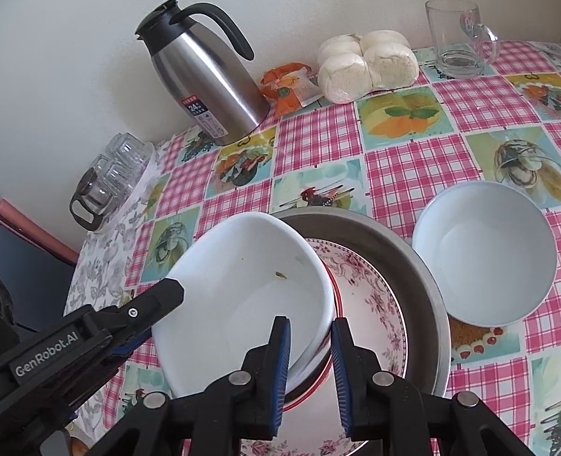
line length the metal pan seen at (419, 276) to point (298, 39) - 49.7 cm
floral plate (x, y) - (370, 308)
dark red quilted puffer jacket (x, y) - Can't see any dark red quilted puffer jacket
